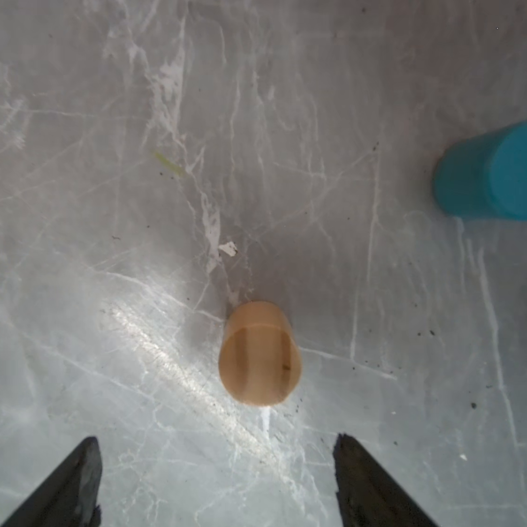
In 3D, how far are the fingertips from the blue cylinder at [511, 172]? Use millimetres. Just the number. 120
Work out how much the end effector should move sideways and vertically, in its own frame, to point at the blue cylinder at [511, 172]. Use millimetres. right by 91, up by 70
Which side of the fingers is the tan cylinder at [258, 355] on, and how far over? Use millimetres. right by 15
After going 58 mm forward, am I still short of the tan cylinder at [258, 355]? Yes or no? No
